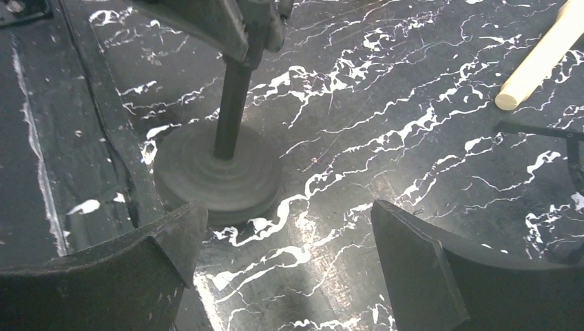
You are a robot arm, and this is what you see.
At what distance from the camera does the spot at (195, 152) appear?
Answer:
I'd say 257 mm.
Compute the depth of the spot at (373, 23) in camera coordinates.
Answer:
415 mm, roughly.
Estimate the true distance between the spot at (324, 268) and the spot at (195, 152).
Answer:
About 160 mm, straight-line.
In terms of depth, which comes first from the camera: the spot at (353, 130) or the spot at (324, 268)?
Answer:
The nearer one is the spot at (324, 268).
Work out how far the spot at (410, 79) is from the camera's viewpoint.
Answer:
381 mm.
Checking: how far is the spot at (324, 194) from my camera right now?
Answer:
It's roughly 315 mm from the lens.
